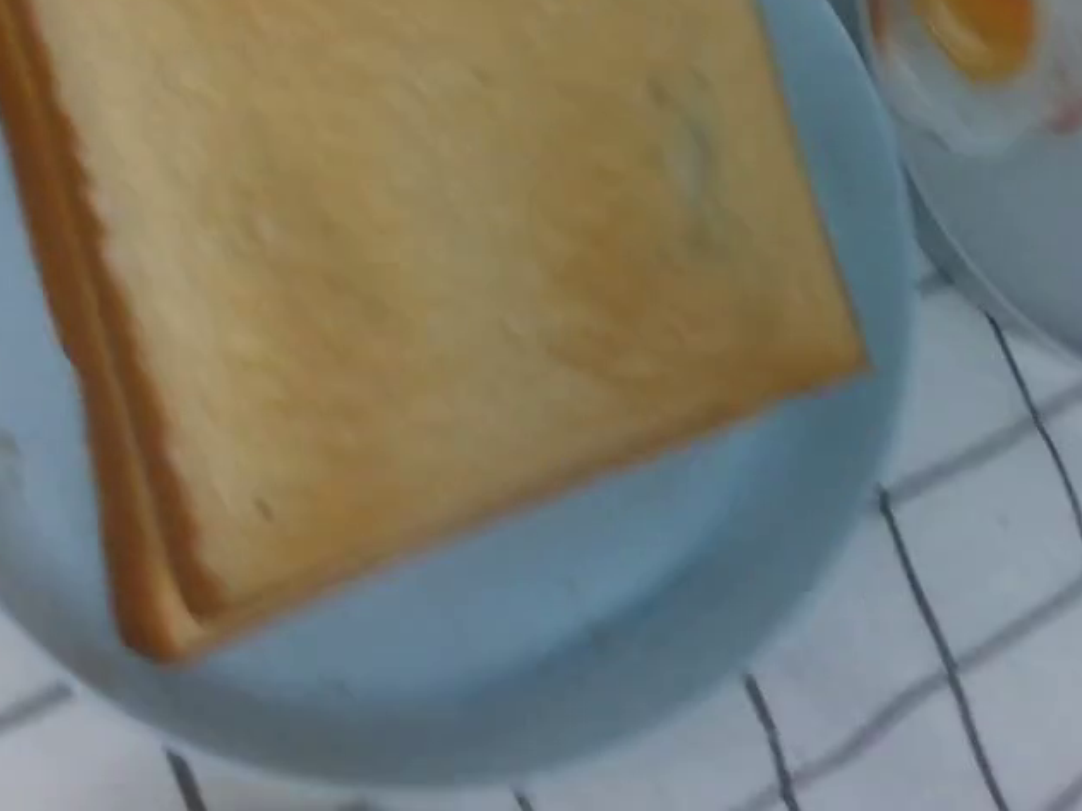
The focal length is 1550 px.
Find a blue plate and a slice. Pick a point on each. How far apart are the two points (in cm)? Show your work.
Blue plate: pixel (503, 654), depth ≈ 27.3 cm
Slice: pixel (434, 256), depth ≈ 22.9 cm
Gap in the image plane ≈ 7.1 cm
Depth gap = 27.3 - 22.9 = 4.4 cm
Distance = √(gap in the image plane² + depth gap²) = √(7.1² + 4.4²) = 8.4 cm
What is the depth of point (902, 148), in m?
0.330
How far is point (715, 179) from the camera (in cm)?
25.9
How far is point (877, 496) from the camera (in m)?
0.327
